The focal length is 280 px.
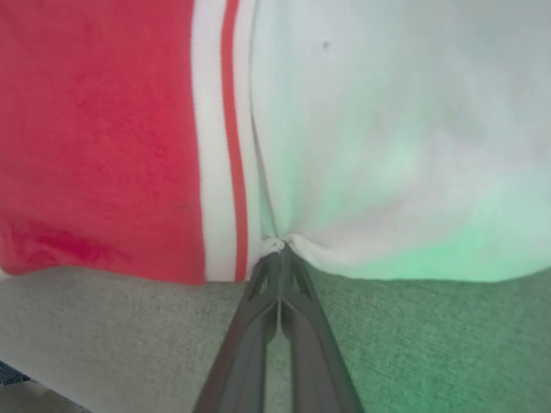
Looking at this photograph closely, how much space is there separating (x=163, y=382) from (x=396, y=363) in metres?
0.089

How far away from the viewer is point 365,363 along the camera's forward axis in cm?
9.5

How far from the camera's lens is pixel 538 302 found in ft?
0.271

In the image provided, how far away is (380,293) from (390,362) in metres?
0.024

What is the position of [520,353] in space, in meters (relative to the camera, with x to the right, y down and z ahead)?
(0.076, 0.045, 0.085)

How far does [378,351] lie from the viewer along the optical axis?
0.093m

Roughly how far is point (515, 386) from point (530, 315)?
0.080 ft

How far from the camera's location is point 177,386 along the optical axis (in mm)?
111

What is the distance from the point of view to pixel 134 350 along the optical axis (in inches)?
4.47

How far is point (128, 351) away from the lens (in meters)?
0.114

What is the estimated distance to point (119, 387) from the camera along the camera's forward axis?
0.118 meters

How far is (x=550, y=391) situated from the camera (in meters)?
0.085

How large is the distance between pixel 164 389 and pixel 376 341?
0.283 ft

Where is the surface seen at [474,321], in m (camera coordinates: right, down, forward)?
(0.061, 0.036, 0.087)

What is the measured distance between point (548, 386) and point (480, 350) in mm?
24

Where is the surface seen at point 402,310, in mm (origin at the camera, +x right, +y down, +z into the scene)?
(40, 33, 91)

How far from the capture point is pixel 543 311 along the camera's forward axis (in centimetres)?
8.3

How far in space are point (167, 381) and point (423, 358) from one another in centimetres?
9.6
